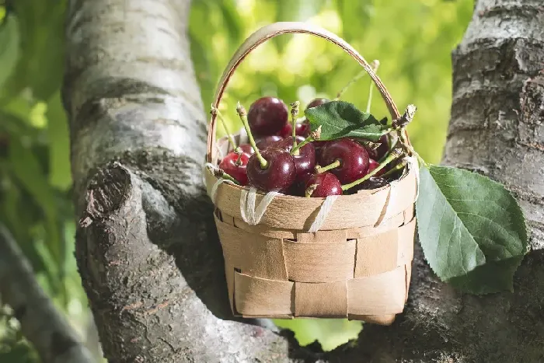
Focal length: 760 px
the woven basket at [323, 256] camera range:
0.372 m
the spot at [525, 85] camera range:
0.448 m
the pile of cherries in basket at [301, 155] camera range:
0.394 m
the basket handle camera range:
0.379 m
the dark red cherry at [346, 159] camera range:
0.382 m
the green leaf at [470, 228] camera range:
0.398 m
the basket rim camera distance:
0.357 m
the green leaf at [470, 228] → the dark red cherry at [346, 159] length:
0.078 m
